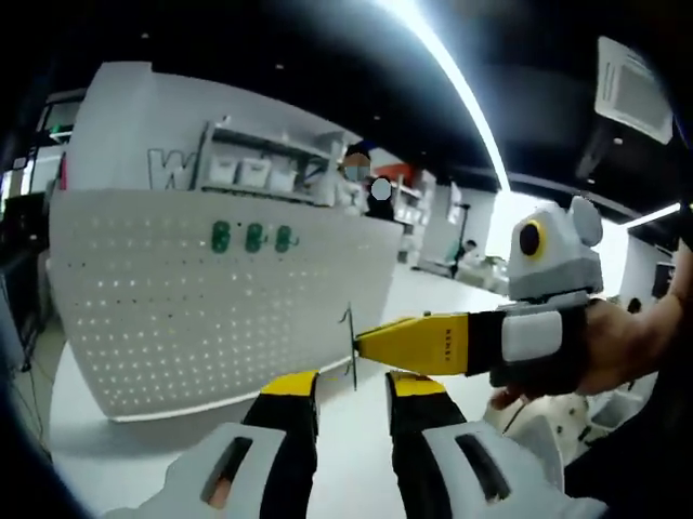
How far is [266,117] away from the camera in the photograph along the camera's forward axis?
7.899 feet

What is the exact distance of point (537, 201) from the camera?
3.881 m

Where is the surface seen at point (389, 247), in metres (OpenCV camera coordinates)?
(0.098, -0.044, 0.568)

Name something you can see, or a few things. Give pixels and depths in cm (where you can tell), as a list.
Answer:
- white table (357,443): 31.8 cm
- person (355,173)
- white pegboard mounting plate (217,303): 29.4 cm
- thin metal hook (352,335)

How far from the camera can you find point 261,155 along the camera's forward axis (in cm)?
249.2

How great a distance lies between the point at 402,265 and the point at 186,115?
9.589 ft

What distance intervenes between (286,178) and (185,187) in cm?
119.8

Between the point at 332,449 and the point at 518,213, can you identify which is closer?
the point at 332,449

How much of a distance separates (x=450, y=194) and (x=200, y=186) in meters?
2.296

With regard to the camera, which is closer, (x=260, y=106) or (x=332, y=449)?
(x=332, y=449)

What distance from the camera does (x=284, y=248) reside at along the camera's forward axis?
1.165ft

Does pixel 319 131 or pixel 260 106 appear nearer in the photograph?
pixel 260 106

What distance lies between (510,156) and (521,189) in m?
1.483

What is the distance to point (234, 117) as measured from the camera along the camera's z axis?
83.33 inches

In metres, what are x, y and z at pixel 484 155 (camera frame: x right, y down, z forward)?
(2.560, -2.081, 3.475)

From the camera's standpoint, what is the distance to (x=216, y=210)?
0.850 ft

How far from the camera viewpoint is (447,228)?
5.043 meters

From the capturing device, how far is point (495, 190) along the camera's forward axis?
451.5 centimetres
